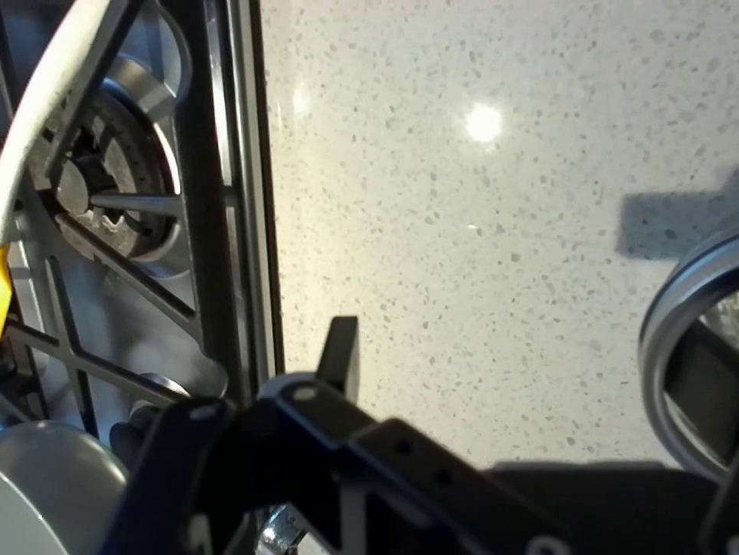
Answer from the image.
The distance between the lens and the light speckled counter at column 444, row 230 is 257 millimetres.
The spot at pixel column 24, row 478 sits 355 millimetres from the camera.
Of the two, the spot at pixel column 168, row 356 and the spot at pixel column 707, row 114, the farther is the spot at pixel column 168, row 356.
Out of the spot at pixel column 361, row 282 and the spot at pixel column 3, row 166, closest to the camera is the spot at pixel column 361, row 282.
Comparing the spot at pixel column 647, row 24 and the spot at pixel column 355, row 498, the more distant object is the spot at pixel column 647, row 24.
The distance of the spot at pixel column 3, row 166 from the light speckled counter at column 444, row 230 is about 265 millimetres.
